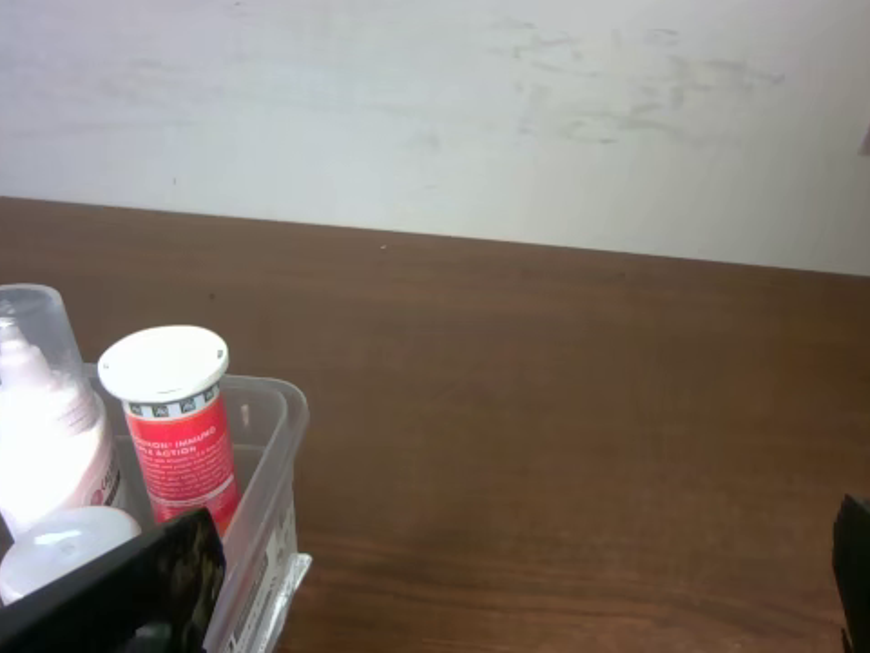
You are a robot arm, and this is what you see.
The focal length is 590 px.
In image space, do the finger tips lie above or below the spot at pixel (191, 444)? The finger tips appear below the spot at pixel (191, 444) in the shot.
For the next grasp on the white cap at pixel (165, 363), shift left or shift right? The white cap at pixel (165, 363)? left.
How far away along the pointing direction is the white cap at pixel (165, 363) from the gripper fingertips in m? That'd be 0.080 m.
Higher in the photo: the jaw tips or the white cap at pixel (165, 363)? In the photo, the white cap at pixel (165, 363) appears higher than the jaw tips.
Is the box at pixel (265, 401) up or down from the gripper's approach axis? Go down.
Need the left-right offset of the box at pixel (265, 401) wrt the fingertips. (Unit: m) 0.094 m to the left or so.
